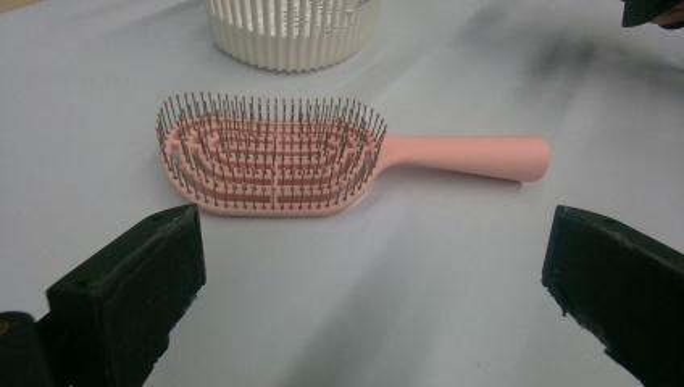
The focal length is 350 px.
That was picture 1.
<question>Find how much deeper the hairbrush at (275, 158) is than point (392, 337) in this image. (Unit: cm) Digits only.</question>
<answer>3.9</answer>
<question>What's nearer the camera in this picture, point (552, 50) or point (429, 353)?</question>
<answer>point (429, 353)</answer>
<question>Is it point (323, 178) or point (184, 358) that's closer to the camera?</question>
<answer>point (184, 358)</answer>
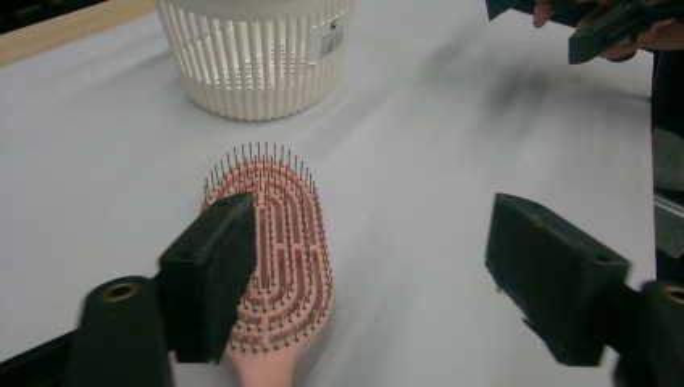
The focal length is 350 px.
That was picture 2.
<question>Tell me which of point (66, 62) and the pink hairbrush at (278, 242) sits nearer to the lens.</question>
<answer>pink hairbrush at (278, 242)</answer>
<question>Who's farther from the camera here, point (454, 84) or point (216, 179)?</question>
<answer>point (454, 84)</answer>
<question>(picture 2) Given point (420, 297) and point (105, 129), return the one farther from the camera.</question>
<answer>point (105, 129)</answer>
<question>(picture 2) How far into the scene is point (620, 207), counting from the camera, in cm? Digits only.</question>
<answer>26.4</answer>
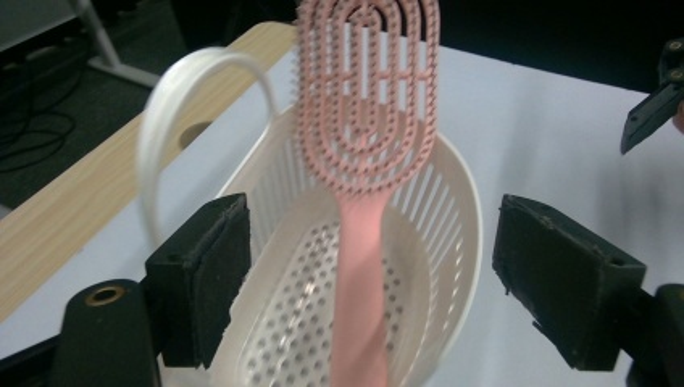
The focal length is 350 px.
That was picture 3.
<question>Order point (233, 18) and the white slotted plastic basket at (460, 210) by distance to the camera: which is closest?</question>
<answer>white slotted plastic basket at (460, 210)</answer>
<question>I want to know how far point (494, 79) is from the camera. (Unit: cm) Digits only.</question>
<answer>40.1</answer>
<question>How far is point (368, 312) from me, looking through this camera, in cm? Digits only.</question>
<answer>15.2</answer>
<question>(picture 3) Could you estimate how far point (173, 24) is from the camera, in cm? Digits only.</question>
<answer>178.4</answer>
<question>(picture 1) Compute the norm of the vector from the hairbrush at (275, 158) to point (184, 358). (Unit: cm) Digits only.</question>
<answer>10.8</answer>
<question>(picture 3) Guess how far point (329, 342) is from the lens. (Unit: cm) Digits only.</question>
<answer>21.0</answer>
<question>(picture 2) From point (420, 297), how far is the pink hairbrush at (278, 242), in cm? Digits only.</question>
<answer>8.7</answer>
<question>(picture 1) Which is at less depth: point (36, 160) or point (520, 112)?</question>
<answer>point (36, 160)</answer>
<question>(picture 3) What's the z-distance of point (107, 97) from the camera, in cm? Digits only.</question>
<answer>141.6</answer>
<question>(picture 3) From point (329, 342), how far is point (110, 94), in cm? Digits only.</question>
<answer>161.5</answer>
